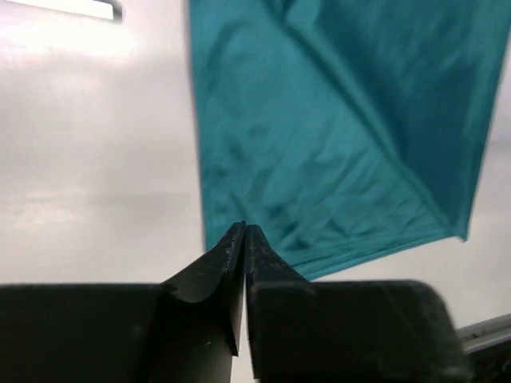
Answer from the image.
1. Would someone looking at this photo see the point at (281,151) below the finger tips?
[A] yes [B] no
[B]
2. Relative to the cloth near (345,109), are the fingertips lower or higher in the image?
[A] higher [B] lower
[B]
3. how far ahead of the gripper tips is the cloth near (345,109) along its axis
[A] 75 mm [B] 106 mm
[B]
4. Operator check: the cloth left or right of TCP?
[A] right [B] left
[A]
